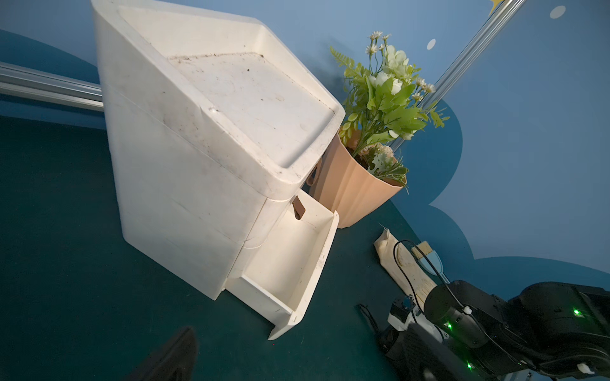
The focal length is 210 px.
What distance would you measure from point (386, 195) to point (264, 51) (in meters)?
0.35

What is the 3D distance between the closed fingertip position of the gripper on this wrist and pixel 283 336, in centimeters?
28.0

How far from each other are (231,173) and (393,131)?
16.13 inches

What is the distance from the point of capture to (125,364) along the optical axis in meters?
0.24

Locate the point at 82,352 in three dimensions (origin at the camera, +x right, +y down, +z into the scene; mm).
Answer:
(-237, 152, 228)

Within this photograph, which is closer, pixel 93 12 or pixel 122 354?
pixel 93 12

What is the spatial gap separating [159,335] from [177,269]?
0.08 metres

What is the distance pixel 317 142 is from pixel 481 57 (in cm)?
72.1

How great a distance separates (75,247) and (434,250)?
892mm

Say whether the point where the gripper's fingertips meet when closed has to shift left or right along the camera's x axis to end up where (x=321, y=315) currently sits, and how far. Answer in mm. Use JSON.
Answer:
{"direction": "right", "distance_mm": 36}

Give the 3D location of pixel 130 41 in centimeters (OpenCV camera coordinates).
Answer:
(-11.8, -10.4, 14.6)

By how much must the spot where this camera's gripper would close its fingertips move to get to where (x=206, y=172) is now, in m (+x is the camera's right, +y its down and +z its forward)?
(-0.083, -0.074, 0.091)

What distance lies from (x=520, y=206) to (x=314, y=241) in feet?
1.88

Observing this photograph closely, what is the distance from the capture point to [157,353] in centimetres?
6.9

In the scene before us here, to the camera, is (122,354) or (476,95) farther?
(476,95)

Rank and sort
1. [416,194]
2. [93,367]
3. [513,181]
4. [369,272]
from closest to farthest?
[93,367], [369,272], [513,181], [416,194]

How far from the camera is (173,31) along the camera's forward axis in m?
0.21

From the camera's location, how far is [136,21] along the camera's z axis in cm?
17.4

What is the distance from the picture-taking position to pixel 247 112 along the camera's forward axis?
221 millimetres

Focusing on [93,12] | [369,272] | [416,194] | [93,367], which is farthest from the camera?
[416,194]

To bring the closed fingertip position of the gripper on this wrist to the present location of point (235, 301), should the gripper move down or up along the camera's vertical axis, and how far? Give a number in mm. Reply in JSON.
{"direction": "down", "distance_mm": 93}

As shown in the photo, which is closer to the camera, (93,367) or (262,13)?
(93,367)

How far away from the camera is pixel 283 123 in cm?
24.5

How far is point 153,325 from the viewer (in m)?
0.27

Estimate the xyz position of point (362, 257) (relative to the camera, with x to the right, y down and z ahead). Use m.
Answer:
(0.150, 0.128, 0.522)

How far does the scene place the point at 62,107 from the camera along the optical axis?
1.174 feet

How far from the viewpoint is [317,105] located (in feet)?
1.09
